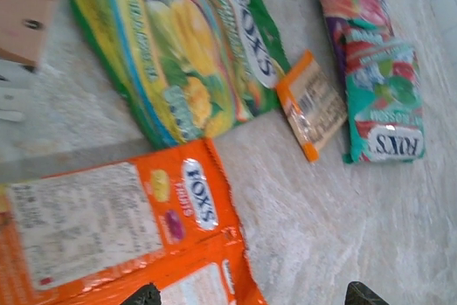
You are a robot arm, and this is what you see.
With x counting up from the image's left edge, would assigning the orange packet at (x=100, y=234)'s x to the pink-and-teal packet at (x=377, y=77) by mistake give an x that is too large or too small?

Too small.

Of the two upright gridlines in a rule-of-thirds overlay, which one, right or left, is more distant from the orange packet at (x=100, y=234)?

Right.

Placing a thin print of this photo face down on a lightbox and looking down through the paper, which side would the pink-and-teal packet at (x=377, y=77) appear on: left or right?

Left.

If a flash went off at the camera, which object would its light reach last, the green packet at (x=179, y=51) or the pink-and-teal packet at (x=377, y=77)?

The pink-and-teal packet.

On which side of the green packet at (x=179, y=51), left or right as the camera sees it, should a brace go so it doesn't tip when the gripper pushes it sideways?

Left.

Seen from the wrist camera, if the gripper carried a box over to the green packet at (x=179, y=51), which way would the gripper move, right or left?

Left.

